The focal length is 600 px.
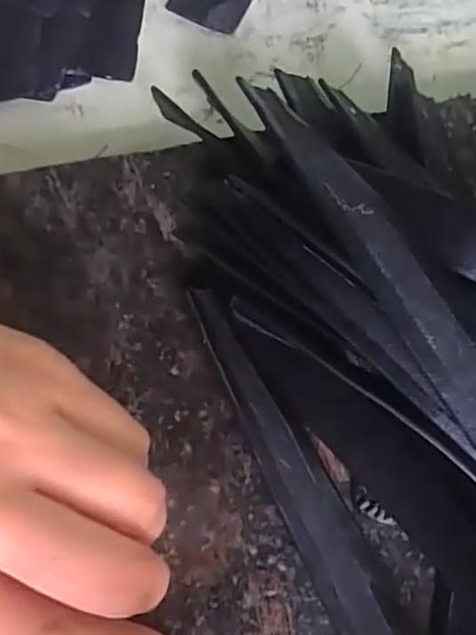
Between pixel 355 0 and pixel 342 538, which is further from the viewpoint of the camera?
pixel 355 0

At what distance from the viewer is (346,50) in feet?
0.943

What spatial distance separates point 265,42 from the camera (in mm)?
292

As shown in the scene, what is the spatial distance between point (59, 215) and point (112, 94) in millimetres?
78

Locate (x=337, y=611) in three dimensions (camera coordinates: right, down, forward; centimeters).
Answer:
(3.3, 9.7, 19.3)

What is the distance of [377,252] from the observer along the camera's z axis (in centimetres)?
18.7

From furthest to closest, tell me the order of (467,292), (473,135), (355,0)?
(355,0), (473,135), (467,292)

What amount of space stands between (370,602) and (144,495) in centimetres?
8.6

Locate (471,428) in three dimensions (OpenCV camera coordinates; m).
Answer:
(0.072, 0.034, 0.176)

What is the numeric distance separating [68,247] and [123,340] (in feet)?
0.143

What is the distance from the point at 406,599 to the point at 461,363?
0.270ft

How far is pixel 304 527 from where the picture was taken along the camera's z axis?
0.650 feet

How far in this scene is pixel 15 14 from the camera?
0.295m

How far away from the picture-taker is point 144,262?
237 mm

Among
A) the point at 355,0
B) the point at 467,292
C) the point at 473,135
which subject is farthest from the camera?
the point at 355,0

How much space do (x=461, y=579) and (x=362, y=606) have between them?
0.109ft

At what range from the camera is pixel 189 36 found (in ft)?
0.972

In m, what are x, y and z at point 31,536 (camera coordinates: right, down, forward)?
(-0.047, 0.051, 0.147)

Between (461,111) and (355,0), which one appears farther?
(355,0)

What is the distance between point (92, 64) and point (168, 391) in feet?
0.534

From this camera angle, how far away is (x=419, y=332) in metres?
0.179

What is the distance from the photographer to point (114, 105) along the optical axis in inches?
11.35

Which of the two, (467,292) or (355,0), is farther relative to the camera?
(355,0)
